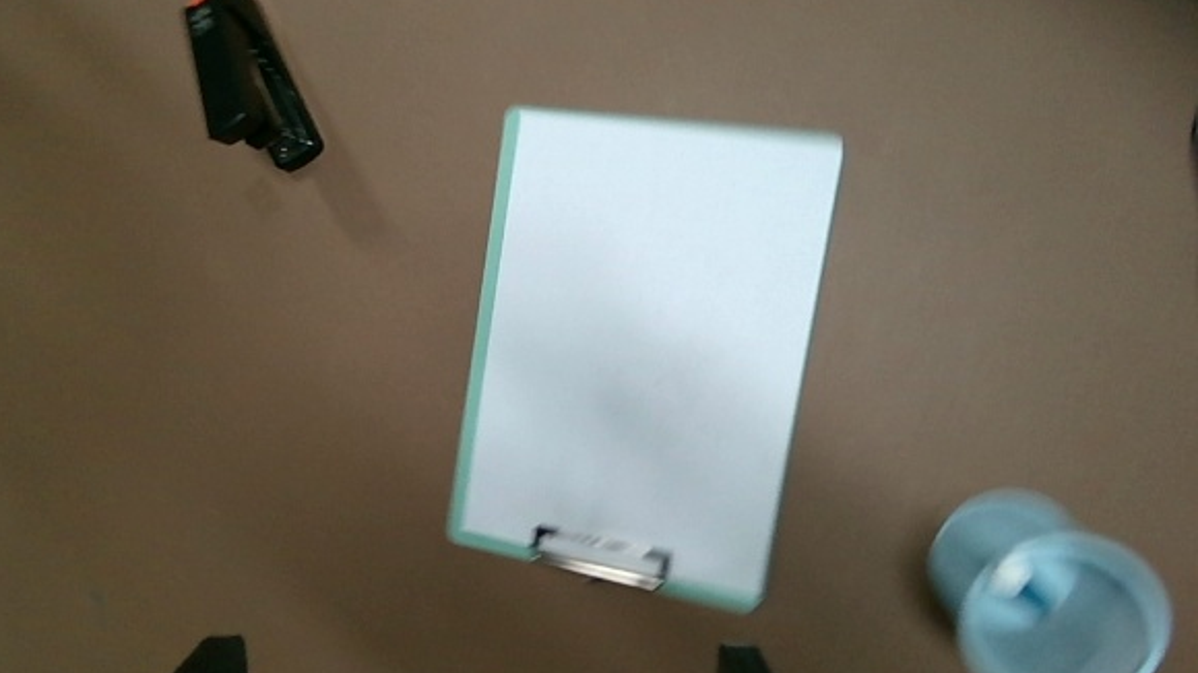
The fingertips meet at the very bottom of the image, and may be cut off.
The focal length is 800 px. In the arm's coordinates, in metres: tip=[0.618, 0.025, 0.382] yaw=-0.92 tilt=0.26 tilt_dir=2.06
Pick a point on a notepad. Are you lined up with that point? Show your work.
Notepad: at (657, 244)
Spot straight below the gripper: (668, 417)
Offset right in the image ≈ -0.007 m
Offset up in the image ≈ 0.115 m
Image right, in the arm's axes = (cos(yaw), sin(yaw)) = (cos(-0.92), sin(-0.92)) = (0.606, -0.796)
Image up, in the arm's axes = (-sin(yaw), cos(yaw)) = (0.796, 0.606)
Move = offset right × image right + offset up × image up = -0.007 × (0.606, -0.796) + 0.115 × (0.796, 0.606) = (0.087, 0.075) m
Target = tip + move = (0.618, 0.025) + (0.087, 0.075) = (0.705, 0.100) m
Distance to move = √(0.087² + 0.075²) = 0.115 m
Lined up (within 0.02 m)? 0.115 ≥ 0.02, so no
